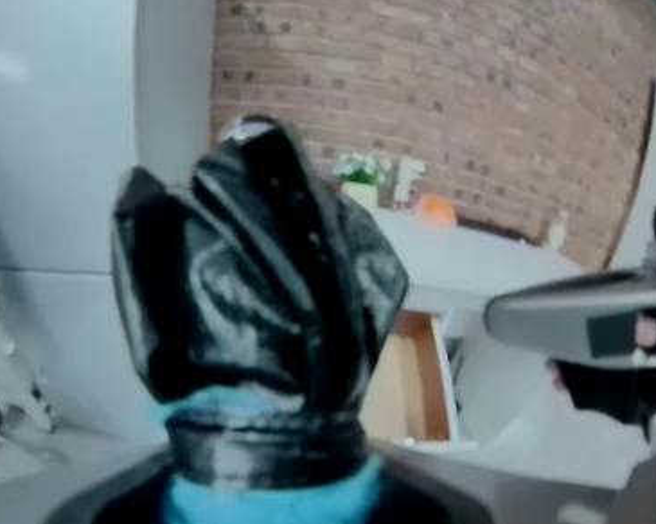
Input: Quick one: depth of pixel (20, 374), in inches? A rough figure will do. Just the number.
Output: 17
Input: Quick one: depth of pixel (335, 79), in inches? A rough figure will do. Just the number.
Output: 33
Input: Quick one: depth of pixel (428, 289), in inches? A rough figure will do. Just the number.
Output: 21
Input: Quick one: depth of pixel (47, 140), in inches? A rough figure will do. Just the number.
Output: 11
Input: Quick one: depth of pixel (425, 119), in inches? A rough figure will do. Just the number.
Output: 36
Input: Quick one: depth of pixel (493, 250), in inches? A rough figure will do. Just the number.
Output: 32
